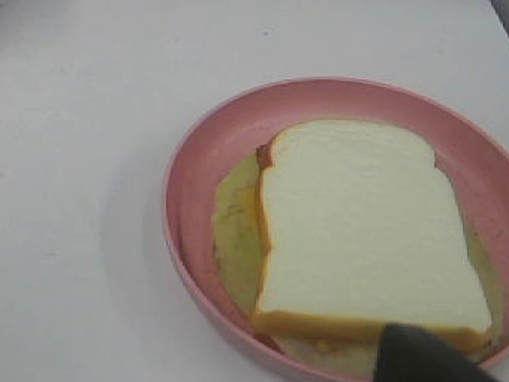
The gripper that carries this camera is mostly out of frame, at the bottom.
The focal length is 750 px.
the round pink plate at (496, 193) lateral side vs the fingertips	Right
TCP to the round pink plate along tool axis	30.2 centimetres
